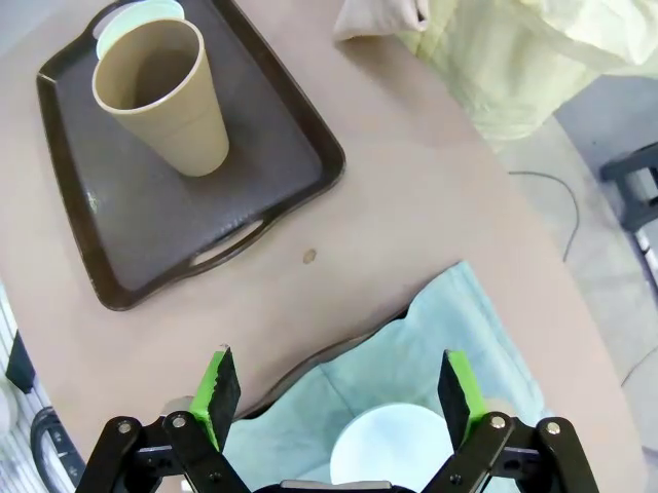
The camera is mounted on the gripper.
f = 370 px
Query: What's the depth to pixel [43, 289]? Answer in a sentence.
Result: From where the picture was taken, pixel [43, 289] is about 34.1 cm away.
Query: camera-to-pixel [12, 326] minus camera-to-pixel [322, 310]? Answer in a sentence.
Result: Compared with pixel [322, 310], pixel [12, 326] is farther from the lens by 10.8 cm.
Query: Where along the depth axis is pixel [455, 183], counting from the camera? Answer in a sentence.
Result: The distance between the lens and pixel [455, 183] is 38.0 cm.
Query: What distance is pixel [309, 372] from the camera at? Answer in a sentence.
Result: In this image, the depth of pixel [309, 372] is roughly 33.2 cm.
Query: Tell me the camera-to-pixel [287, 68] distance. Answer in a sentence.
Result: The distance between the lens and pixel [287, 68] is 38.9 cm.
